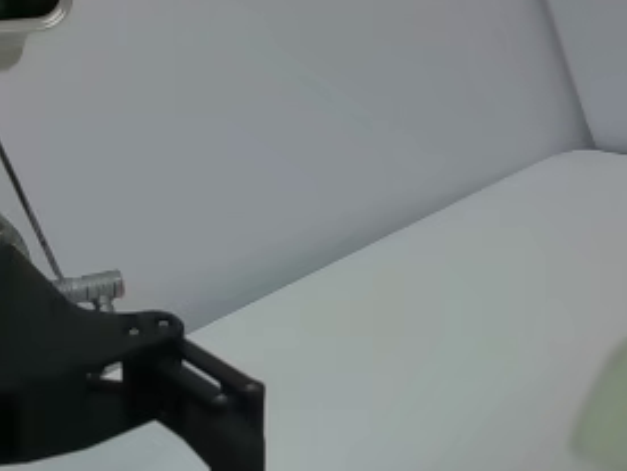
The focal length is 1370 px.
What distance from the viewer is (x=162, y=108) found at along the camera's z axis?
0.886 m

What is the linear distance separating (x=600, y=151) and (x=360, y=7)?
0.197 m

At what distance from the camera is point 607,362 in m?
0.514

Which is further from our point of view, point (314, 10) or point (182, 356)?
point (314, 10)

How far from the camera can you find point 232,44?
35.16 inches

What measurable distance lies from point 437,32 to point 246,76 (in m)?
0.134

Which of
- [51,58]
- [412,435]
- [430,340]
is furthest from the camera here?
[51,58]

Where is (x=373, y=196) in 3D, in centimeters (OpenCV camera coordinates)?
(4.1, -2.6, 94.3)

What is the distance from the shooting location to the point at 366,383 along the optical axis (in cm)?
72.1

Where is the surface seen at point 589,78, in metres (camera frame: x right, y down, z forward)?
(0.184, -0.104, 0.939)

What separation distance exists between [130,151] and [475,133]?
0.788 ft

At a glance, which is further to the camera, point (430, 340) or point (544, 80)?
point (544, 80)

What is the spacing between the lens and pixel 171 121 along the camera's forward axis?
0.890 meters

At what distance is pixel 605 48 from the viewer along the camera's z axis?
90.6 centimetres

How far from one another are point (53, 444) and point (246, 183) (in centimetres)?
53.1

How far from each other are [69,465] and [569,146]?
1.398 feet

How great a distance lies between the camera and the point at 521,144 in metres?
0.967

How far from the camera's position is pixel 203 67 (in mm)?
890

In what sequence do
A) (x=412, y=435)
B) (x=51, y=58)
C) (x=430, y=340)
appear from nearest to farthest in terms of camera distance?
(x=412, y=435) → (x=430, y=340) → (x=51, y=58)

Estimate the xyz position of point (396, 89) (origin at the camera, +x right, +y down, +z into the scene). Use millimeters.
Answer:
(55, -97, 933)

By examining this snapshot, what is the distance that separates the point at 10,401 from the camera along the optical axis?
382mm

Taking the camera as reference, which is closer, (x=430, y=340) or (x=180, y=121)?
(x=430, y=340)

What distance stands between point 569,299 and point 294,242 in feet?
0.821
